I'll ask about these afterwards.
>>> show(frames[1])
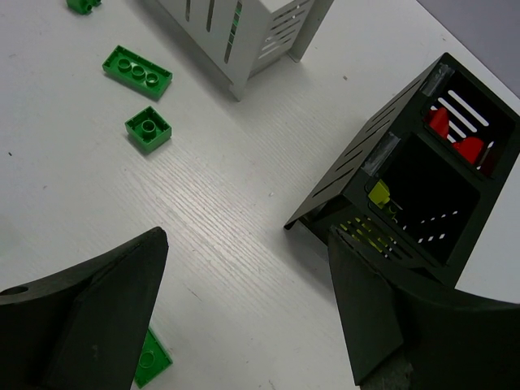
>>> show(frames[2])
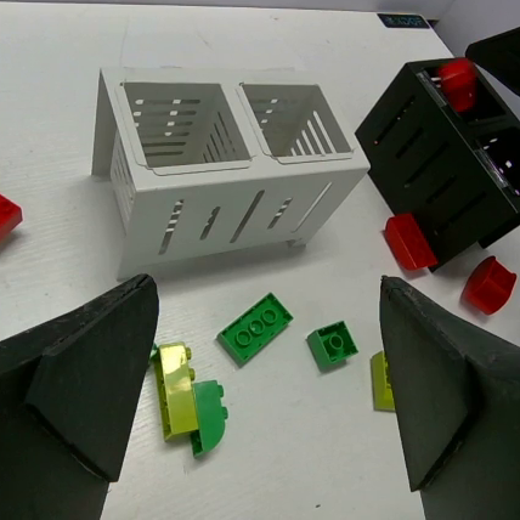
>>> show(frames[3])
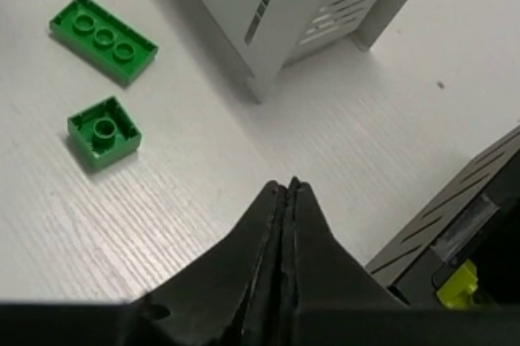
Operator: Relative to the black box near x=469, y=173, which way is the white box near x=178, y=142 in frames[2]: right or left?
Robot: left
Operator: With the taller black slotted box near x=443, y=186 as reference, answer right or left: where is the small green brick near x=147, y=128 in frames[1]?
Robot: left
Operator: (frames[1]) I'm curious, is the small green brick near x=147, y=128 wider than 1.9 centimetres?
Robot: Yes.
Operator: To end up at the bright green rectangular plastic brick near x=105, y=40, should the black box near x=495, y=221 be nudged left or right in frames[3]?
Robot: left
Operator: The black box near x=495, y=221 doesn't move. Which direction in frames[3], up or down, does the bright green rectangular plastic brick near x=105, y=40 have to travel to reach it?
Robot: down
